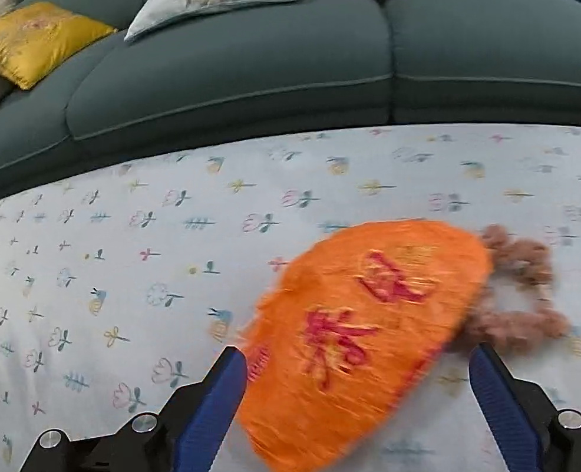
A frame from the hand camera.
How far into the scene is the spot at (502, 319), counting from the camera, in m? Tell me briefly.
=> Looks like 0.149 m.
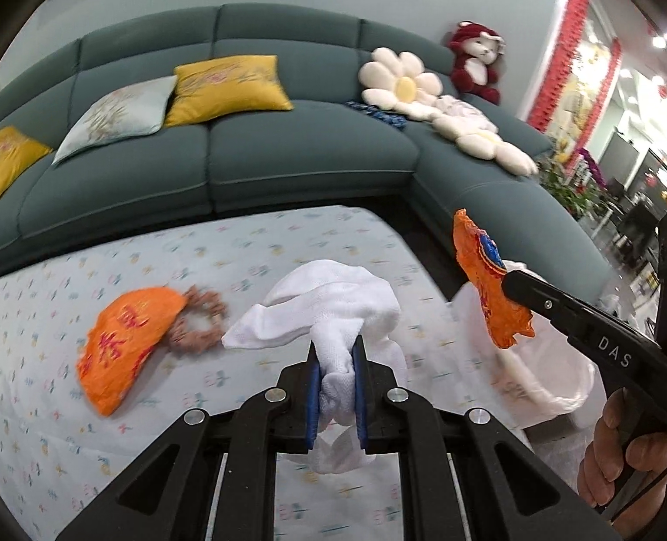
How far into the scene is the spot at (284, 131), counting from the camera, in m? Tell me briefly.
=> Looks like 0.706 m.
